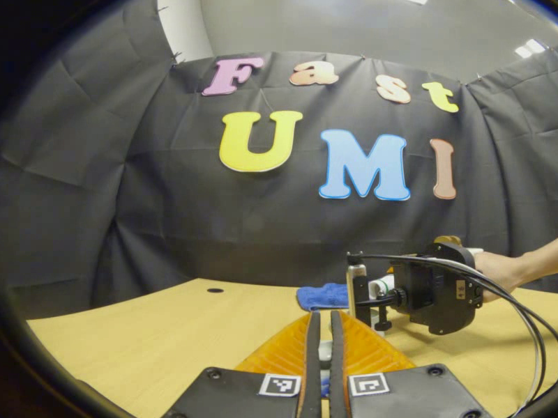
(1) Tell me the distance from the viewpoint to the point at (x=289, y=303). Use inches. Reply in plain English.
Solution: In this image, the depth of the point at (x=289, y=303) is roughly 23.8 in.
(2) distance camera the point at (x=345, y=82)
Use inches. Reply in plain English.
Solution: The estimated depth of the point at (x=345, y=82) from the camera is 36.3 in.
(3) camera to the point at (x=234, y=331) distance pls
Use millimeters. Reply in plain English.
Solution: The camera is separated from the point at (x=234, y=331) by 387 mm.
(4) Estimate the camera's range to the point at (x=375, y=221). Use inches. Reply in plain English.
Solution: Measured from the camera, the point at (x=375, y=221) is 31.5 in away.
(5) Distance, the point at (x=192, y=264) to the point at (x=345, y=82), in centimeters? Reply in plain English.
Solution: The vector from the point at (x=192, y=264) to the point at (x=345, y=82) has a length of 118.0 cm.
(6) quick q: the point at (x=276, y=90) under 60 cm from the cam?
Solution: No.
